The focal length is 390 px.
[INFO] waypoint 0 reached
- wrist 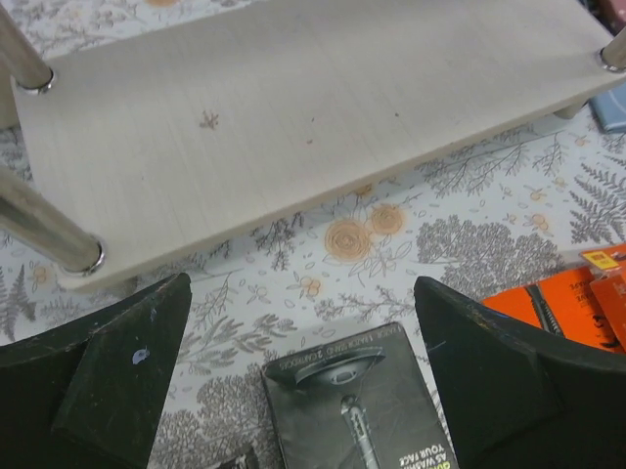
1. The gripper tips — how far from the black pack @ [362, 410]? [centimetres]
12.6
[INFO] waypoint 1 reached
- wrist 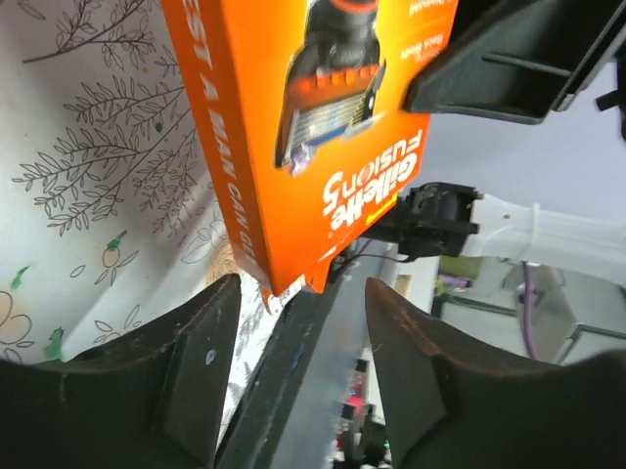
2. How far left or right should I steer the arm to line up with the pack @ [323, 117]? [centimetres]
right: 0.7
